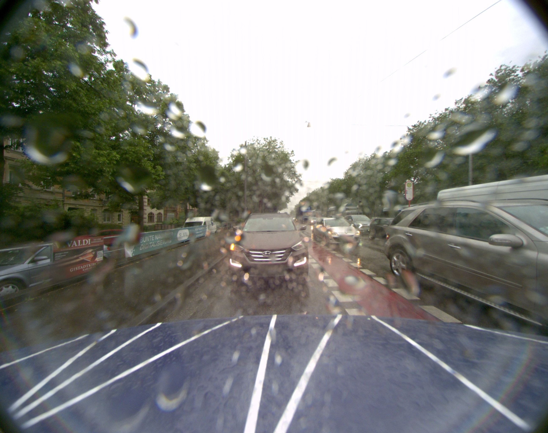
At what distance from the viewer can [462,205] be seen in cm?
623

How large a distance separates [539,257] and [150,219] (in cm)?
4926

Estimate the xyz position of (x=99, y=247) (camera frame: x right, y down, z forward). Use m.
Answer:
(-4.58, 0.76, 5.00)

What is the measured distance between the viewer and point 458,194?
639cm

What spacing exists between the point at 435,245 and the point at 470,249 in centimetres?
68

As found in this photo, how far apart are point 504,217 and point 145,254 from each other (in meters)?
9.05

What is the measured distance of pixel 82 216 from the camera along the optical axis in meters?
18.8

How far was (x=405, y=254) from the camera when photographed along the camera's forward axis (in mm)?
4215

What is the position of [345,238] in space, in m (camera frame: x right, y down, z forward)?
(3.41, 0.95, 9.25)

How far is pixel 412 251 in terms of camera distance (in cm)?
401

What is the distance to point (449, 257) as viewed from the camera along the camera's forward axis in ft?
10.3

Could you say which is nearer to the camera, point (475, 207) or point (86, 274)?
point (86, 274)

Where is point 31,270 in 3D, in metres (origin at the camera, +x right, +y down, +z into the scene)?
(-6.54, 1.39, 5.17)

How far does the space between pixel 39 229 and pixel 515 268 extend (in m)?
25.8

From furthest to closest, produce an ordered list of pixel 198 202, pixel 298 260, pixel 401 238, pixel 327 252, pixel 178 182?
pixel 198 202
pixel 178 182
pixel 327 252
pixel 401 238
pixel 298 260

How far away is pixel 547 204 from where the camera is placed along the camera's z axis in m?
4.29

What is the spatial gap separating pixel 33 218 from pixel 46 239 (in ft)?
6.50

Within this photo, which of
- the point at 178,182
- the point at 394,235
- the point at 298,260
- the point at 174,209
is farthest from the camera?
the point at 174,209

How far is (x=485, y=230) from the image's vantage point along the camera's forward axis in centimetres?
269

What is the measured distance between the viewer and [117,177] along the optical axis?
39.9ft

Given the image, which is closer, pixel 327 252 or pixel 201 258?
pixel 201 258

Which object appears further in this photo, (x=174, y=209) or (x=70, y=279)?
(x=174, y=209)

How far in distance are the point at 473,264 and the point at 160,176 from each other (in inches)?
599
